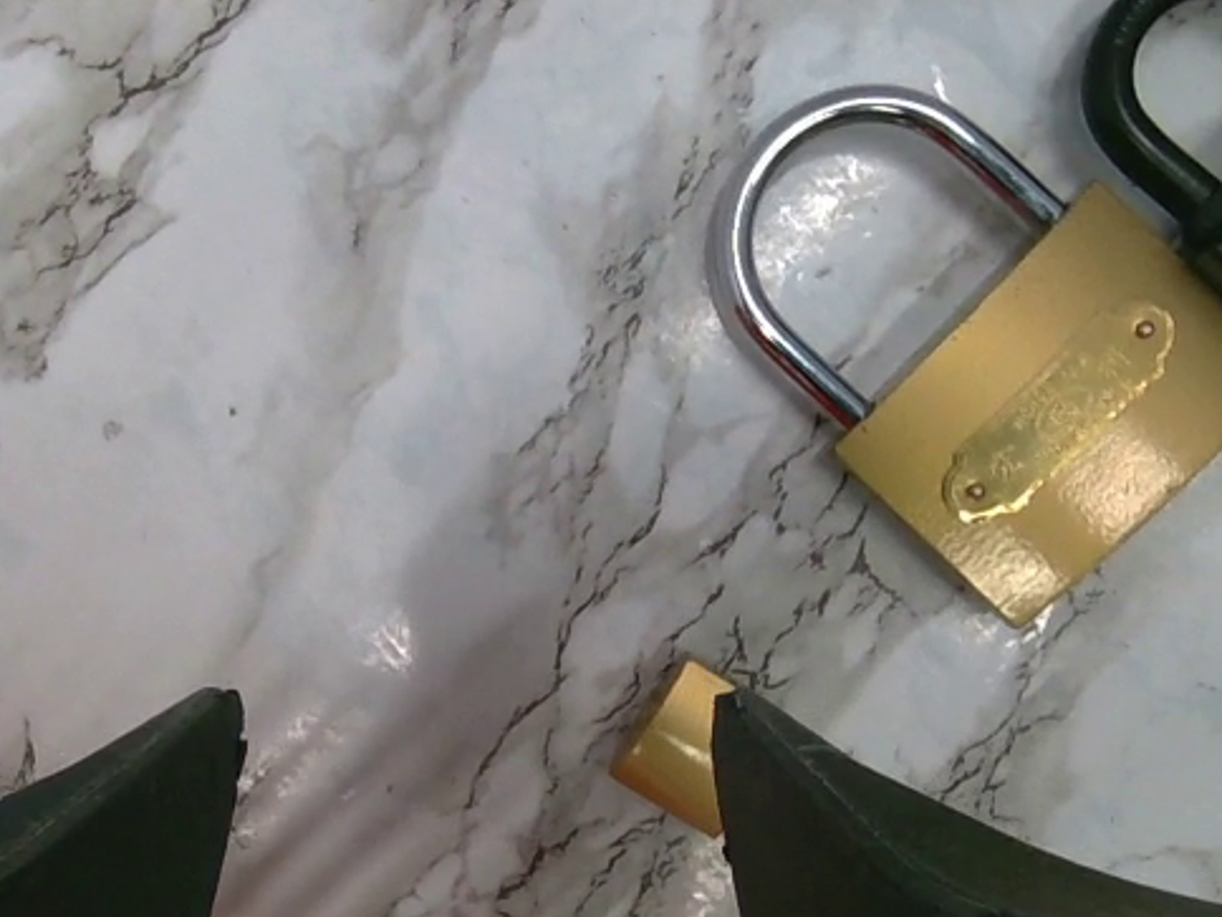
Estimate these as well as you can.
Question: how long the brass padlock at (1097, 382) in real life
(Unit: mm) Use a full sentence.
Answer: The maximum extent of the brass padlock at (1097, 382) is roughly 99 millimeters.

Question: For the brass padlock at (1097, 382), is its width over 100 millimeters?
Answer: no

